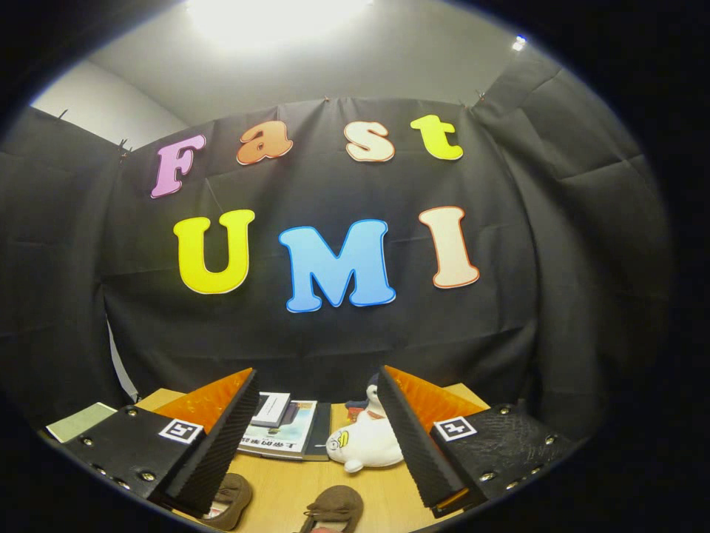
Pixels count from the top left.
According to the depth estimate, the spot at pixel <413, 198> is eighty centimetres from the camera.
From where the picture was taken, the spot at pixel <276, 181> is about seventy-eight centimetres away.
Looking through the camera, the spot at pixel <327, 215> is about seventy-eight centimetres away.
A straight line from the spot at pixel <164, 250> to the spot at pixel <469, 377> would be one hundred twenty-seven centimetres long.
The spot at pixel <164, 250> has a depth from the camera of seventy-three centimetres.
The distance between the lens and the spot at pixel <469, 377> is seventy-two centimetres.
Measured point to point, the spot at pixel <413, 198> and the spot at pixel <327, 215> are thirty-one centimetres apart.
